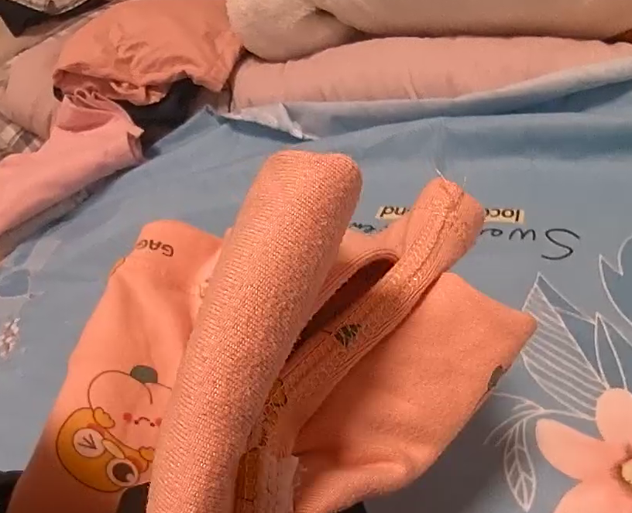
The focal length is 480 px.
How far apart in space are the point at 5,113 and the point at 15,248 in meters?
0.512

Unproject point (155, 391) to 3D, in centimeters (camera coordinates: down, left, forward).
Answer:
(5.0, 6.0, 16.6)

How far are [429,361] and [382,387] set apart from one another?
14 millimetres

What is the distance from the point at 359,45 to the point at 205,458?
49.2 centimetres

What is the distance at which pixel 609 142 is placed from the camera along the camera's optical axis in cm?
30.5

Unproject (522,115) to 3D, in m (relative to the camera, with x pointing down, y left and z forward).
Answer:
(-0.112, -0.162, 0.337)

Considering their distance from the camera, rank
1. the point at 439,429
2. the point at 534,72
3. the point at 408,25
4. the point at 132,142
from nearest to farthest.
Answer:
1. the point at 439,429
2. the point at 534,72
3. the point at 408,25
4. the point at 132,142

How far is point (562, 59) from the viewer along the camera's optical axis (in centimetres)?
34.0

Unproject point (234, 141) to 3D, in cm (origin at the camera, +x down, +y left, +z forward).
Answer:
(-12.8, 8.6, 51.3)

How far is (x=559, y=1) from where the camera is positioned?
1.123 ft

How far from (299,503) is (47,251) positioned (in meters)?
0.502

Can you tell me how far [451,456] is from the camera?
0.184 metres

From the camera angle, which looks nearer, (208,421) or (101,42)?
(208,421)

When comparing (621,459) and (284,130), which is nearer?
(621,459)

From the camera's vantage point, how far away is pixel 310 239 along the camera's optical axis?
76 millimetres

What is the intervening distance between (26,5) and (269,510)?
140.5 centimetres

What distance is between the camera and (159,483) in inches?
2.47

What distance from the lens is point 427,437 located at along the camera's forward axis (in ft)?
0.342

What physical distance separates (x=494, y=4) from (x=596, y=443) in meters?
0.367

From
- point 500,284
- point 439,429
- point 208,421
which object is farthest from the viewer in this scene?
point 500,284

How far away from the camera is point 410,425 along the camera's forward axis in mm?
103

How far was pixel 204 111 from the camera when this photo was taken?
1.881 feet

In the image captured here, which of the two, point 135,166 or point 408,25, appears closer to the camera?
point 408,25
